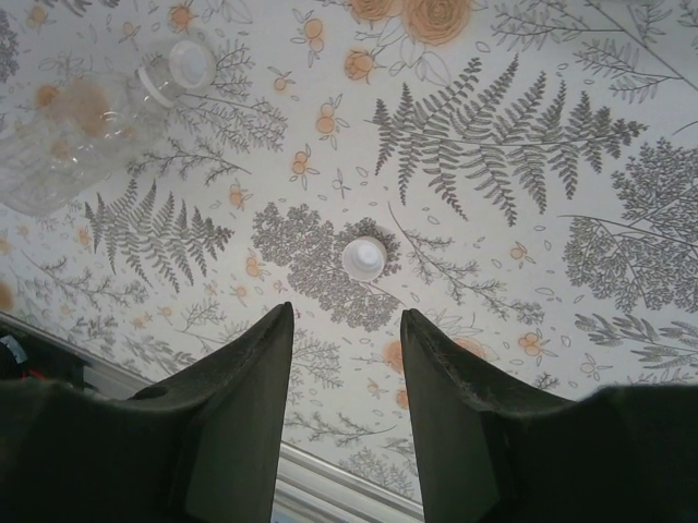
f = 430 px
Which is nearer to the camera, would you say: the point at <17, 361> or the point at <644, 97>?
point at <644, 97>

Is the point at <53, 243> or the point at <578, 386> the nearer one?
point at <578, 386>

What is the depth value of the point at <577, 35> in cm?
23.6

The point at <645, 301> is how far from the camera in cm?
26.7

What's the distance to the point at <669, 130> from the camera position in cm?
23.6

